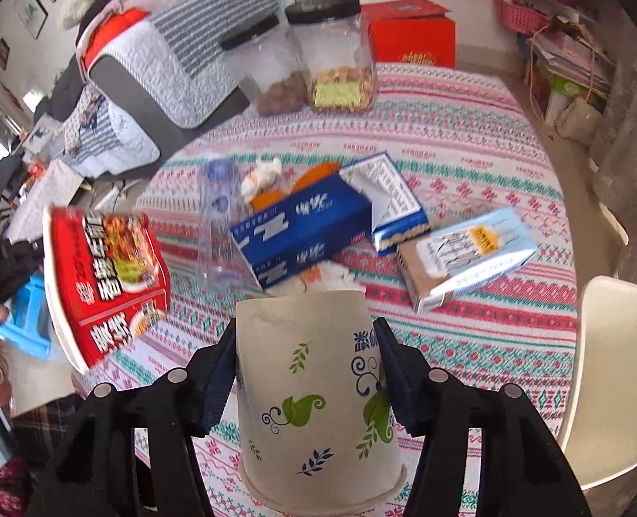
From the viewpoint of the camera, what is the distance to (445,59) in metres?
0.577

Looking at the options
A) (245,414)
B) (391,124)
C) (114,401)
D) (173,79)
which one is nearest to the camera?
(114,401)

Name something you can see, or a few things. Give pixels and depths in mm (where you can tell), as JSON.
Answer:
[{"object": "blue stool", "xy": [27, 322]}, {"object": "blue-white pack", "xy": [397, 200], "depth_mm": 248}, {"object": "clear plastic bottle", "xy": [218, 231]}, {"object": "white chair", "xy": [606, 378]}, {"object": "blue tissue box", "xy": [301, 231], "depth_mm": 203}, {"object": "milk carton", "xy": [466, 257], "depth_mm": 191}]

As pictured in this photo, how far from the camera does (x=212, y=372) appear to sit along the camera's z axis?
0.078 m

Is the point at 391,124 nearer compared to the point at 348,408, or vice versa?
the point at 348,408

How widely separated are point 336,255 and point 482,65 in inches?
45.68

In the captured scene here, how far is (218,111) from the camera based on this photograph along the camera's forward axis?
579 mm

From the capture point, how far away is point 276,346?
8.6 centimetres

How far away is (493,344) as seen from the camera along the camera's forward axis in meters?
0.185

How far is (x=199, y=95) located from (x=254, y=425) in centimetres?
67.1

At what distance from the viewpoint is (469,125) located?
0.943 ft

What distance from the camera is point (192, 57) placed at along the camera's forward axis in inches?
17.36

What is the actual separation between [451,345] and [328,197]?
162mm

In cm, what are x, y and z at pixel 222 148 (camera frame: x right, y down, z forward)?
(-15.4, -17.9, 39.0)

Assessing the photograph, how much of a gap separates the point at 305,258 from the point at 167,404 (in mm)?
169

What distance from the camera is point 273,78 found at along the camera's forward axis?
31.4 cm

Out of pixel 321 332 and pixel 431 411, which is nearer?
pixel 431 411

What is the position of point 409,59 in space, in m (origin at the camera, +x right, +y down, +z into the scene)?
(0.276, -0.592, 0.605)
